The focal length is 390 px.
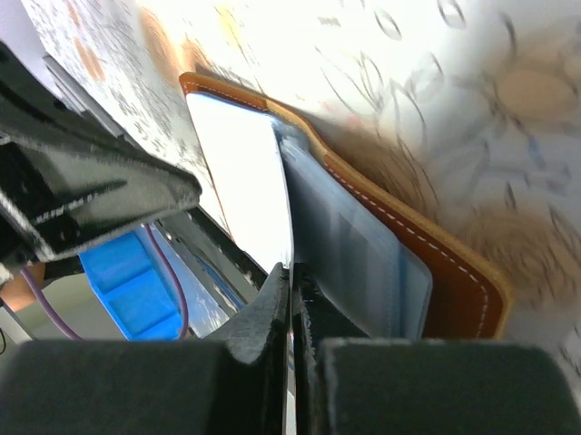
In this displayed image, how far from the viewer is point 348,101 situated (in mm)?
107

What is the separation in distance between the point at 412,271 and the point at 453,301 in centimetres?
1.3

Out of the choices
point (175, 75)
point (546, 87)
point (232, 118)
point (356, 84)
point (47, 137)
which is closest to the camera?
point (546, 87)

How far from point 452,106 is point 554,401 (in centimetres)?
6.5

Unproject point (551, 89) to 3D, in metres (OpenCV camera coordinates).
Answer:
(0.044, -0.022, 0.065)

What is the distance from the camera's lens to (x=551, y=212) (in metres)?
0.07

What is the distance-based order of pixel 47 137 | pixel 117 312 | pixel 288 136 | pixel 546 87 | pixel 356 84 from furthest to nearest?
pixel 117 312 > pixel 47 137 > pixel 288 136 > pixel 356 84 > pixel 546 87

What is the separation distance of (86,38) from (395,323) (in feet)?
1.09

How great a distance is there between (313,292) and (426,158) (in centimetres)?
4.8

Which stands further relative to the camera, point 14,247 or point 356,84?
point 14,247

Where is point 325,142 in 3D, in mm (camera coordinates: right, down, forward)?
(11, -24, 124)

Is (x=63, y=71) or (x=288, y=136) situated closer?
(x=288, y=136)

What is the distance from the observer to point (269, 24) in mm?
118

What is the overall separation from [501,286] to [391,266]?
2.8 centimetres

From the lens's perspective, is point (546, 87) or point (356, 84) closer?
point (546, 87)

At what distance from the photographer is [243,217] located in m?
0.19

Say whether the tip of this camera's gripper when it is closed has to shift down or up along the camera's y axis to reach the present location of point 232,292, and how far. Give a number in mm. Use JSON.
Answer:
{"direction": "down", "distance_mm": 44}

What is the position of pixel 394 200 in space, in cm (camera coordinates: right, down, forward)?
(2.8, -0.5, 10.7)

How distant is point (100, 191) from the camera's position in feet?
0.64

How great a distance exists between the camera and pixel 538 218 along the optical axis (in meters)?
0.08

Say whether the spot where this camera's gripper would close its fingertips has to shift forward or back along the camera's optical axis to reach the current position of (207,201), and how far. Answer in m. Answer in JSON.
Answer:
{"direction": "forward", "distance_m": 0.118}

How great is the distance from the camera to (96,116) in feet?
1.52

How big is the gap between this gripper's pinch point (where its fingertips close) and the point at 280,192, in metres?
0.03

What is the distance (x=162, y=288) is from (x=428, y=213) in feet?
2.54

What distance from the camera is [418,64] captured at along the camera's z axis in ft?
0.27

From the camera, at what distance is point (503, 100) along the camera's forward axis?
72mm

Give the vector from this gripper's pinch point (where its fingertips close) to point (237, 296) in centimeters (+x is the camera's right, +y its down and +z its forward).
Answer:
(-4.5, 4.7, 18.0)
